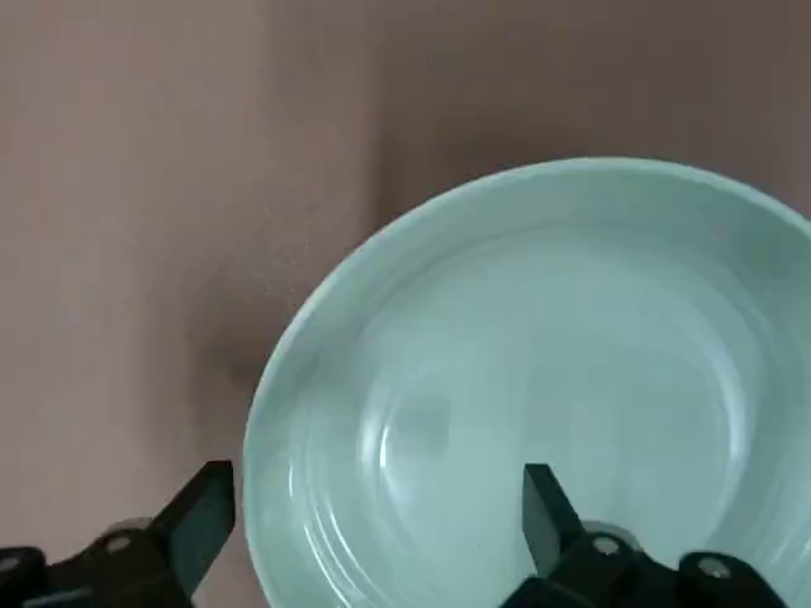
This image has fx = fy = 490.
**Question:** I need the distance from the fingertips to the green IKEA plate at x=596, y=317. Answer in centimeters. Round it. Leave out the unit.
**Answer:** 9

